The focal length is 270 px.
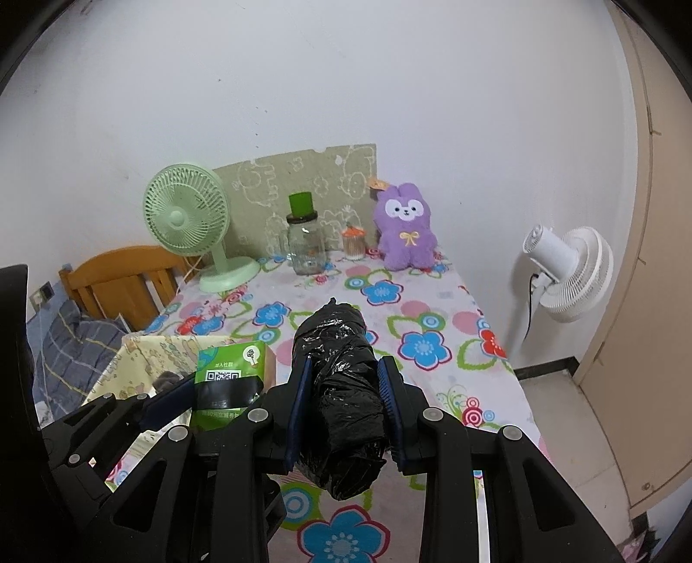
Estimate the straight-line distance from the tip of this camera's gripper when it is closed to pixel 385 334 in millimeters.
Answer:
300

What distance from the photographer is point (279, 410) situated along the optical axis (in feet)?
0.266

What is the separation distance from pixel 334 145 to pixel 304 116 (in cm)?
11.2

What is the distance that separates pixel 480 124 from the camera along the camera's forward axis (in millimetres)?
526

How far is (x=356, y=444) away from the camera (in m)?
0.078

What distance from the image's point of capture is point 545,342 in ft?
3.060

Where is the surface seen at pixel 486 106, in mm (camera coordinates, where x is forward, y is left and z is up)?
(493, -377, 502)

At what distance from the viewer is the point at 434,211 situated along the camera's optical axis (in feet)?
2.195

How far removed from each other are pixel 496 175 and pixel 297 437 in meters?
0.781

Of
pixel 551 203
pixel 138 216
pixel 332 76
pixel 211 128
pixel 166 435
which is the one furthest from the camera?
pixel 138 216

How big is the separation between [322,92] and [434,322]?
58.7cm

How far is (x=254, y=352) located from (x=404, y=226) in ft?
1.649

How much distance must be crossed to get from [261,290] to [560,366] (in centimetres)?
145.6

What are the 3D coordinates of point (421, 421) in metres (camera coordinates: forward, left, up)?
(0.073, -0.024, -0.039)

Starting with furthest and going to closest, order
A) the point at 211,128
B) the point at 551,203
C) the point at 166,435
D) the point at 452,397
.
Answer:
the point at 551,203
the point at 211,128
the point at 452,397
the point at 166,435

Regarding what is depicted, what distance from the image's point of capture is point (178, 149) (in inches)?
22.61

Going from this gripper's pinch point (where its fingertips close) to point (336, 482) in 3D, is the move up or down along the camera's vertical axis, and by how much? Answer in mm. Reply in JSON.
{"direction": "down", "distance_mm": 30}

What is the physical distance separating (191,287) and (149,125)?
0.539 metres

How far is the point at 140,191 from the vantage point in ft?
2.069

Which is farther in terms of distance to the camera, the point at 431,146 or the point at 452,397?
the point at 431,146

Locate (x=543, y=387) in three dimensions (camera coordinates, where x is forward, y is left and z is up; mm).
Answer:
(1001, -1003, -457)

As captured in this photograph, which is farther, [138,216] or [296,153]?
[138,216]

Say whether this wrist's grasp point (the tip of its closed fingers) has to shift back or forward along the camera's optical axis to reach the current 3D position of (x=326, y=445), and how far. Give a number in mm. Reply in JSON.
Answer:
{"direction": "back", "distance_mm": 50}

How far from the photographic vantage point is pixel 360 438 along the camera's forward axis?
79mm

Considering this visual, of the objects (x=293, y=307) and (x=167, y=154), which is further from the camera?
(x=167, y=154)

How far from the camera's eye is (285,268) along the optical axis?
67.3 centimetres

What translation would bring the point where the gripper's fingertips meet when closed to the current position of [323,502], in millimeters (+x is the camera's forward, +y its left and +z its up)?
(79, 21, -170)
